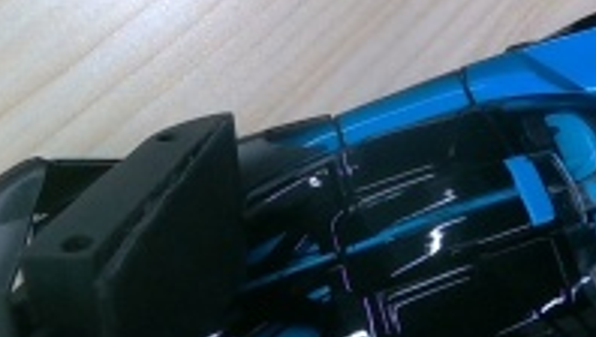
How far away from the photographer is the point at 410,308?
95 mm

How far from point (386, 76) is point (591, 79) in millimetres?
52

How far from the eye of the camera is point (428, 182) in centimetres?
10.3

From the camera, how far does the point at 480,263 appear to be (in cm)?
9.4

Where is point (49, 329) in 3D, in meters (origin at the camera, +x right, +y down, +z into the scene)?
(-0.022, 0.015, 0.068)

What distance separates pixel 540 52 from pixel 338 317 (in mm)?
60

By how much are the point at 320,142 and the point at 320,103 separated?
49 mm

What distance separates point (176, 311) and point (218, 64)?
95 mm

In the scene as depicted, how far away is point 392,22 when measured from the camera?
157mm

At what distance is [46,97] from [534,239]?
12.5 centimetres

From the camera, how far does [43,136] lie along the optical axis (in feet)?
0.542

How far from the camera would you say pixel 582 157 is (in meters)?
0.100

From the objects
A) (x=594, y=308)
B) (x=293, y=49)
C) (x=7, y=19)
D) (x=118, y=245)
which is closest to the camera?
(x=118, y=245)

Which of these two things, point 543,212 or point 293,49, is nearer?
point 543,212

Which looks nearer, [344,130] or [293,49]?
[344,130]

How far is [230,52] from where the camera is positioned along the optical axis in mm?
164

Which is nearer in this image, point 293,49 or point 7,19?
point 293,49

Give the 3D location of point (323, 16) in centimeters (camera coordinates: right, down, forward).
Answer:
(0.7, -3.8, 16.3)

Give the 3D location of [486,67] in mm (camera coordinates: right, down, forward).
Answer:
(35, -19, 117)

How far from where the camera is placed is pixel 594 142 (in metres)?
0.102

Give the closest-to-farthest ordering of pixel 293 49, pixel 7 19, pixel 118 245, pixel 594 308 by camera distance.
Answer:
pixel 118 245 < pixel 594 308 < pixel 293 49 < pixel 7 19

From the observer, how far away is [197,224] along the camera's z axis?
0.083 meters
